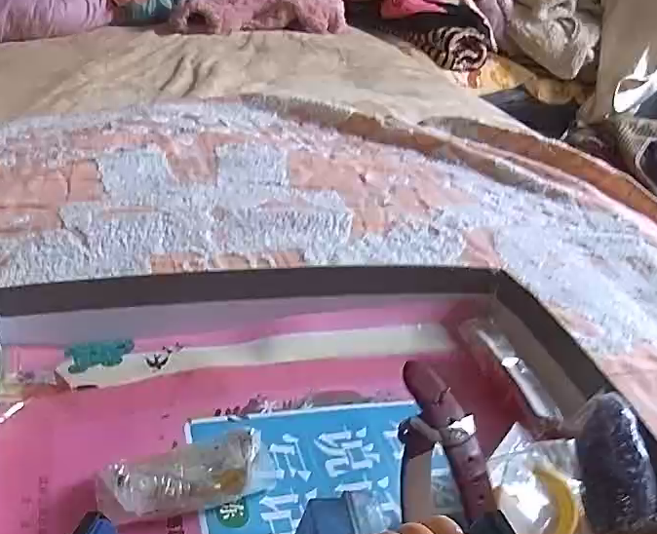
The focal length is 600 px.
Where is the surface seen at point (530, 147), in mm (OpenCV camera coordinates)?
(256, -158, 728)

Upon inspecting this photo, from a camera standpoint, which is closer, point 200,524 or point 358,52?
point 200,524

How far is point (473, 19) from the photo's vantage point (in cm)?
155.6

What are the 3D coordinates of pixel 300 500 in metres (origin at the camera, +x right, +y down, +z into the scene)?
(-0.011, 0.094, 0.229)

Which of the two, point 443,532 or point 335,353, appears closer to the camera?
point 443,532

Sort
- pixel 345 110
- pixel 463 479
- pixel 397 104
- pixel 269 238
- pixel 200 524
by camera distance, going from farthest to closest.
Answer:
pixel 397 104 → pixel 345 110 → pixel 269 238 → pixel 200 524 → pixel 463 479

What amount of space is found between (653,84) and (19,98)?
64.38 inches

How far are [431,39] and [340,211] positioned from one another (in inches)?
48.17

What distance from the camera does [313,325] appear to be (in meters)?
0.336

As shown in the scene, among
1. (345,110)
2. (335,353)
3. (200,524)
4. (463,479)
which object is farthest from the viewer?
(345,110)

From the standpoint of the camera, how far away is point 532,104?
5.405 feet

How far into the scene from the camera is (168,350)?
12.01 inches

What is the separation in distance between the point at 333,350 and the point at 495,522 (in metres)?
0.225

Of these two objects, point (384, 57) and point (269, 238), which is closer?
point (269, 238)

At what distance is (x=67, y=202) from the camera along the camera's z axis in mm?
447

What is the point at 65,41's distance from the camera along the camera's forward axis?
1.154m

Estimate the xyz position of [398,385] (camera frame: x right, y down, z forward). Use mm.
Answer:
(37, 61, 308)

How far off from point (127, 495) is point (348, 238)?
11.41 inches

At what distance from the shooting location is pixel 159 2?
52.06 inches

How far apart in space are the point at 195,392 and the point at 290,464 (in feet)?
0.211

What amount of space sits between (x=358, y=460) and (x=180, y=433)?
0.080 meters

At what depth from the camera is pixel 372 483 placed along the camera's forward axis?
0.243 m

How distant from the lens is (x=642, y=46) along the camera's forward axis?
1.487 m
